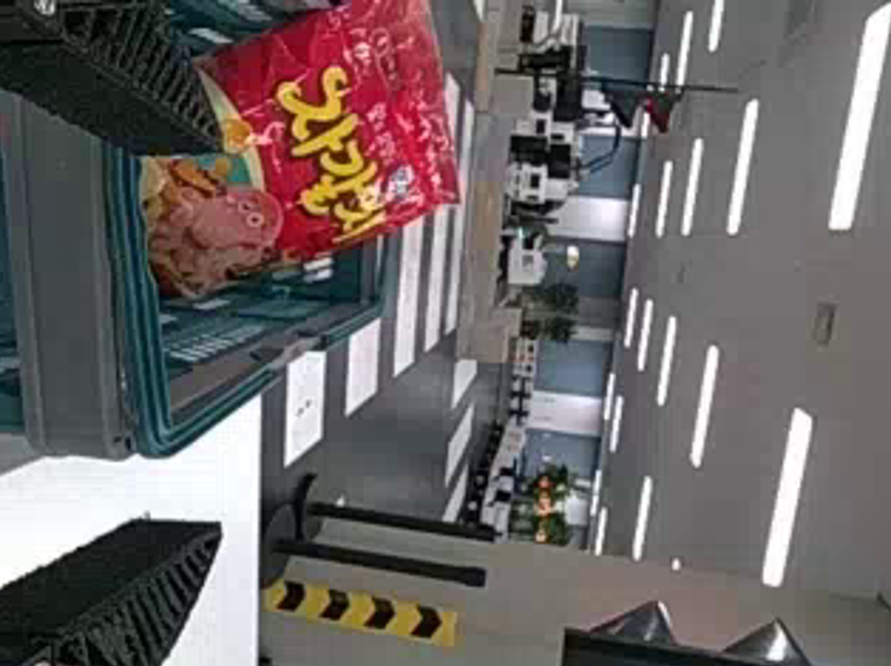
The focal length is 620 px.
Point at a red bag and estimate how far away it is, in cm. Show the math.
Pixel: (336, 171)
Endpoints: (259, 39), (327, 249)
Size in pixels = sqrt((327 - 259)^2 + (249 - 39)^2) = 221 px
Actual size: about 14.1 cm
Distance = focal length * actual size / size in pixels = 620 * 14.1 / 221 = 39.6 cm
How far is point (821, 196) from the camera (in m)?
4.074
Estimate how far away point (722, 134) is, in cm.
697.5
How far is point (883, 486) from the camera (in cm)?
294.5
